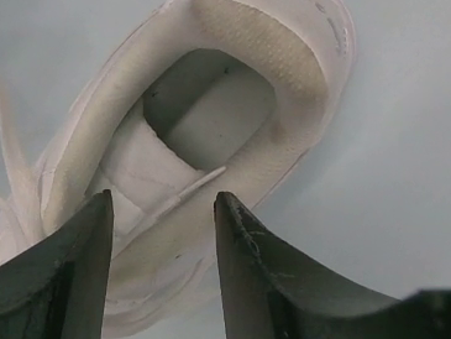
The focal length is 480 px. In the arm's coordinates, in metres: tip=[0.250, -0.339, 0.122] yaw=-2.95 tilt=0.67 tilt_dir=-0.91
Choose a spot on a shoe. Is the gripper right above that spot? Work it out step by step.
Shoe: pixel (219, 93)
Spot straight below the gripper: (199, 168)
Gap right in the image ≈ -0.003 m
Gap up in the image ≈ 0.022 m
Image right, in the arm's axes = (cos(yaw), sin(yaw)) = (cos(-2.95), sin(-2.95)) = (-0.982, -0.190)
Image up, in the arm's axes = (-sin(yaw), cos(yaw)) = (0.190, -0.982)
Move = gap right · image right + gap up · image up = -0.003 · (-0.982, -0.190) + 0.022 · (0.190, -0.982) = (0.007, -0.021) m
Target = tip + move = (0.250, -0.339) + (0.007, -0.021) = (0.257, -0.360) m
Length of the move = √(0.007² + (-0.021)²) = 0.022 m
Lined up (within 0.02 m)? 0.022 ≥ 0.02, so no
